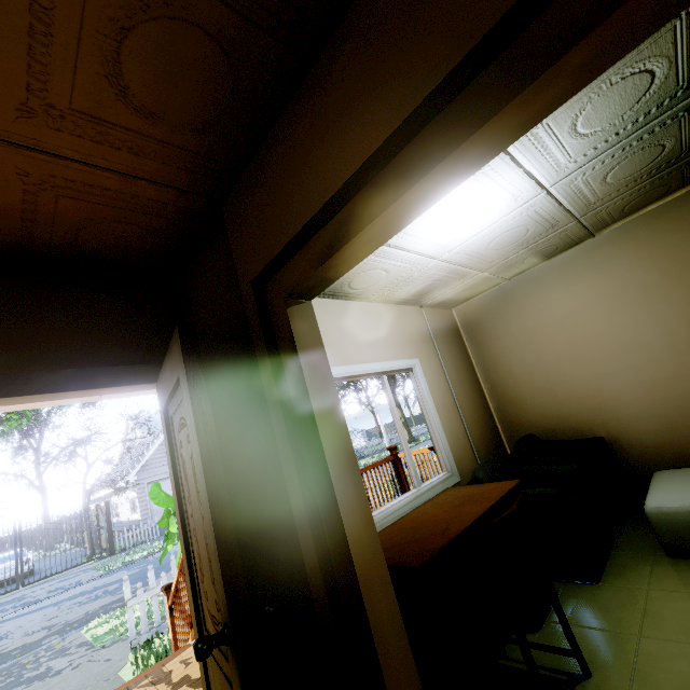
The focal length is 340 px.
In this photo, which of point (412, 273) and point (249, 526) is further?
point (412, 273)

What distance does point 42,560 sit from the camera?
24.2 metres

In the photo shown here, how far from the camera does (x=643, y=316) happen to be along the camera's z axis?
369 centimetres

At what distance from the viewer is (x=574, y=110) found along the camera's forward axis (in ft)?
6.19

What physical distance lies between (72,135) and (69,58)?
286 millimetres

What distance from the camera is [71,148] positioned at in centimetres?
131

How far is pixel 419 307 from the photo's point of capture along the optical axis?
4562 mm

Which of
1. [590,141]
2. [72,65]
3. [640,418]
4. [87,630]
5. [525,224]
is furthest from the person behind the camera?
[87,630]

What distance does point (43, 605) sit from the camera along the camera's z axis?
1169cm

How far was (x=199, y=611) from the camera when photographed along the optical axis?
171 centimetres

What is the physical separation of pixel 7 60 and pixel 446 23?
1258 mm

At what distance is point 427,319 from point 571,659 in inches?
133

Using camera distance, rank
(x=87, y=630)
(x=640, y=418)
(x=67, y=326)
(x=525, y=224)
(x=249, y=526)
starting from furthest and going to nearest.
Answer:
(x=87, y=630) → (x=640, y=418) → (x=525, y=224) → (x=67, y=326) → (x=249, y=526)

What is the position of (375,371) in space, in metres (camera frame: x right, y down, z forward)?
(0.31, 0.27, 3.48)

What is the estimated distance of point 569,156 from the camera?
7.52 ft

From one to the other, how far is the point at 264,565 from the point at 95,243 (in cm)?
184

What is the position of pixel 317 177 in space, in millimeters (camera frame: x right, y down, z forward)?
(-99, -603, 1240)

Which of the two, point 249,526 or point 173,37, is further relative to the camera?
point 249,526

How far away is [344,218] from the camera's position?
1192 mm

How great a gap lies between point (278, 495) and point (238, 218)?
1.30 m

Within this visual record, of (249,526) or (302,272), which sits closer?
(302,272)

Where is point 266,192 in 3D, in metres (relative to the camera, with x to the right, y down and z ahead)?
(-0.33, -0.65, 1.47)

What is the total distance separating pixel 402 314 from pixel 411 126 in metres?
3.27
